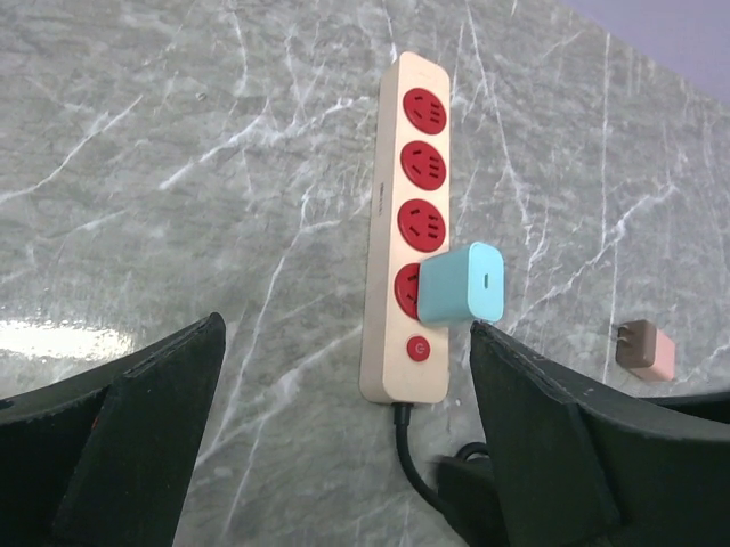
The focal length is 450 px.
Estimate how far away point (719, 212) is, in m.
0.566
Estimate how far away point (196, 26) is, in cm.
28.2
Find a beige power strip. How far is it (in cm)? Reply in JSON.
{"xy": [388, 206], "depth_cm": 28.9}
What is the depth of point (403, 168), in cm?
29.5
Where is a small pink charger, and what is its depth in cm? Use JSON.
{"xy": [643, 350], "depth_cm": 37.6}
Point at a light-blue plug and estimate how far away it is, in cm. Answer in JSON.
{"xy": [460, 284], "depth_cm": 23.9}
